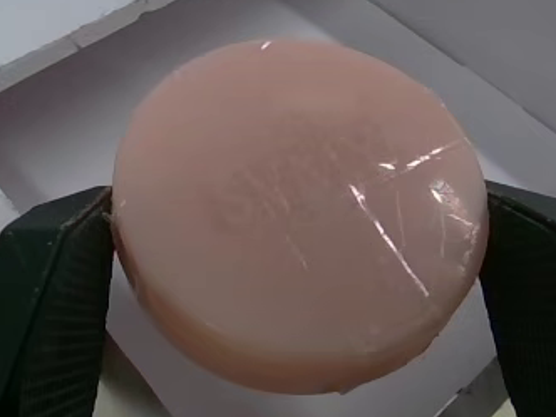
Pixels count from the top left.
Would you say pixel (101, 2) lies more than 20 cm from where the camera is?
Nope
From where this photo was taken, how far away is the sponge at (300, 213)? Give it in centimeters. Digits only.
9
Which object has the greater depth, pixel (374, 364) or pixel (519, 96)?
pixel (519, 96)
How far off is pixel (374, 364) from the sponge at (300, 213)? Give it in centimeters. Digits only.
2
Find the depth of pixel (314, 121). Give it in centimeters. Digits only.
10
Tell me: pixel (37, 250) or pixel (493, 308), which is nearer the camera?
pixel (37, 250)
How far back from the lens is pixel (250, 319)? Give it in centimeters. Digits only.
9
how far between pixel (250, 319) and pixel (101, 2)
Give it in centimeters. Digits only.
8
